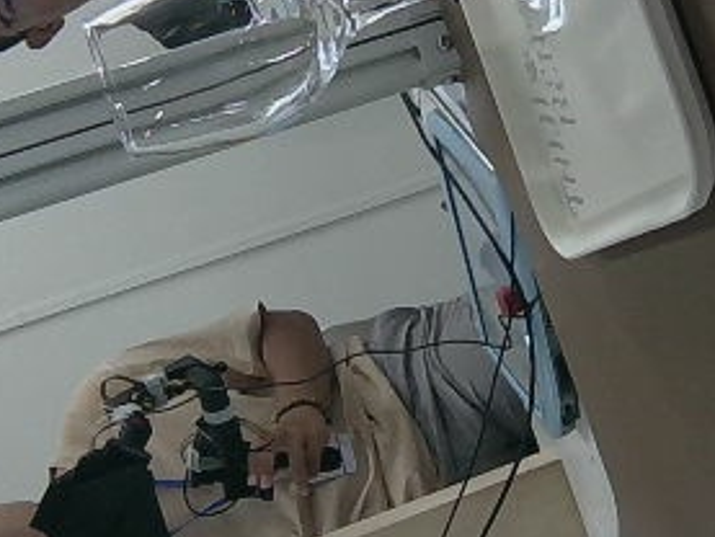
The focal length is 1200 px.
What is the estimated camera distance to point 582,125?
21.44 inches

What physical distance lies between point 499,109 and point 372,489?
41.18 inches

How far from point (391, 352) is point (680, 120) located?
51.69 inches

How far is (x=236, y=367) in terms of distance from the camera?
1802 millimetres

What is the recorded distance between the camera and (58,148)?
681 mm

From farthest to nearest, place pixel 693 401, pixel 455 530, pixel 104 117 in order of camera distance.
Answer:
1. pixel 455 530
2. pixel 104 117
3. pixel 693 401

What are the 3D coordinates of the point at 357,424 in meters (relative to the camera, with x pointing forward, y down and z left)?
(1.691, 0.220, 0.000)

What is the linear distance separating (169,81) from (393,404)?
1.21 metres

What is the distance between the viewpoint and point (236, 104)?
1.660 feet

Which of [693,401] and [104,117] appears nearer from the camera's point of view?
[693,401]

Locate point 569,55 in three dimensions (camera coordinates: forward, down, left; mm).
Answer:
(529, -94, -94)

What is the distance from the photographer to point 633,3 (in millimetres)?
439

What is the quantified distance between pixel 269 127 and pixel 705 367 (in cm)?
21.3

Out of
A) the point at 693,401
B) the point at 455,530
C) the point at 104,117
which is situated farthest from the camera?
the point at 455,530

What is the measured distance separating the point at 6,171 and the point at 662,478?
39.4 cm

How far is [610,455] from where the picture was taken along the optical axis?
2.293 feet

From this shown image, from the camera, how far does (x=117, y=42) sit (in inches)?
19.37

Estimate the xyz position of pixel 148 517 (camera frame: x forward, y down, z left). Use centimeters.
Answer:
(128.1, 26.4, 22.1)

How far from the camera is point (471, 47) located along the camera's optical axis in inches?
26.60

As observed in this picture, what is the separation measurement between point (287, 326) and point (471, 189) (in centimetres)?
71.0

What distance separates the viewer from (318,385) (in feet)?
5.72
